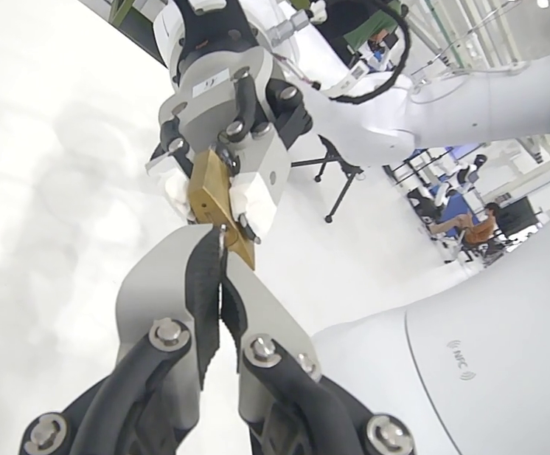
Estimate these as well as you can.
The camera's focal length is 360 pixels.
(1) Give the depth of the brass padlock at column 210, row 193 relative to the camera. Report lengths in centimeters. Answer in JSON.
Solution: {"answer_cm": 13.0}
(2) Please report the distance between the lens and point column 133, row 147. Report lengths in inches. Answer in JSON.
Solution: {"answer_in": 16.6}
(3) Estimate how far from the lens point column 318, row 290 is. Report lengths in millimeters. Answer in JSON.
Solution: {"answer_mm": 2145}
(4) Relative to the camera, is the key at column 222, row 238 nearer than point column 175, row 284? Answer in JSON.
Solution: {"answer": false}
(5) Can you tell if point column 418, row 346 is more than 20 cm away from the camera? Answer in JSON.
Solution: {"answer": true}
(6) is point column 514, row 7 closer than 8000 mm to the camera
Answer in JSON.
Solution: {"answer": true}
